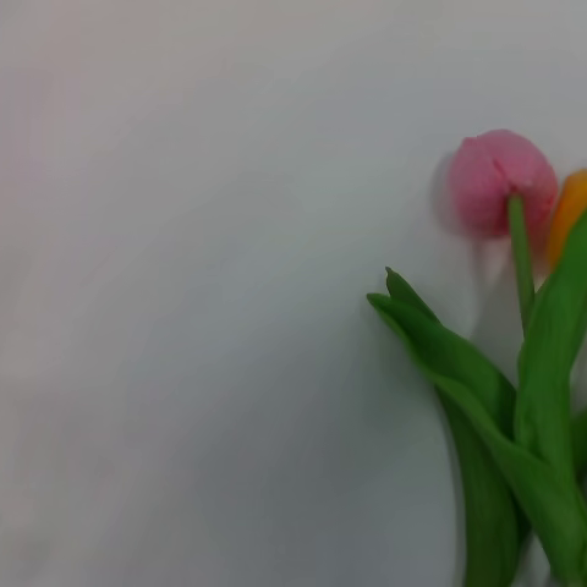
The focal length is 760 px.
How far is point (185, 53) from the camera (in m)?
0.286
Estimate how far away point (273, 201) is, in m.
0.265
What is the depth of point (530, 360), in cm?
20.8
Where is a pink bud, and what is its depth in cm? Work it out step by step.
Position in the image: (499, 164)
Edges: (450, 189), (554, 173)
Apparent span = √((554 - 450)² + (189 - 173)²) = 105 px
Actual span ≈ 3.3 cm
Distance = focal length · actual span / apparent span = 760 · 3.3 / 105 = 23.9 cm
